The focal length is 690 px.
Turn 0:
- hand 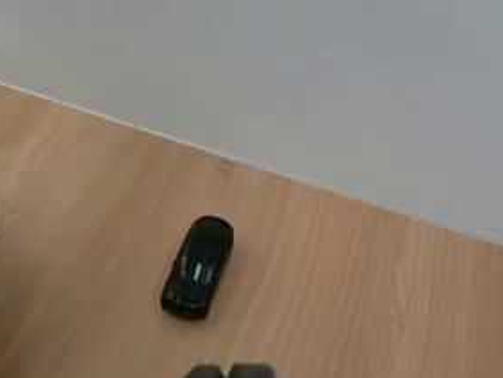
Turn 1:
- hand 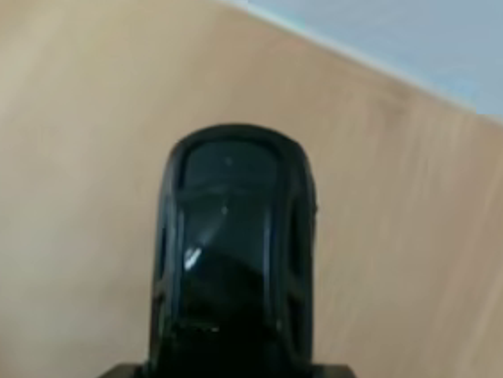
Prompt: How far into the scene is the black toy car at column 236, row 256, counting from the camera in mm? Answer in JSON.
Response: {"value_mm": 116}

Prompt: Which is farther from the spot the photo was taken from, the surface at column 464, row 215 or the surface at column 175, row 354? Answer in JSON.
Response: {"value": "surface at column 464, row 215"}

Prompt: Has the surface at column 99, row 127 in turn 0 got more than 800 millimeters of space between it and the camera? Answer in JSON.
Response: {"value": false}

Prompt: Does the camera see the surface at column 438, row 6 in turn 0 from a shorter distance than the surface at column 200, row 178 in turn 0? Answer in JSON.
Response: {"value": true}

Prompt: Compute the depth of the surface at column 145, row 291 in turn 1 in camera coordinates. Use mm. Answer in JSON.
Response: {"value_mm": 212}

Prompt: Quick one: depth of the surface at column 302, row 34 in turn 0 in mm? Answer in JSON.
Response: {"value_mm": 413}

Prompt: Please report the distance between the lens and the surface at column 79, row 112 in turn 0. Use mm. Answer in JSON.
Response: {"value_mm": 505}

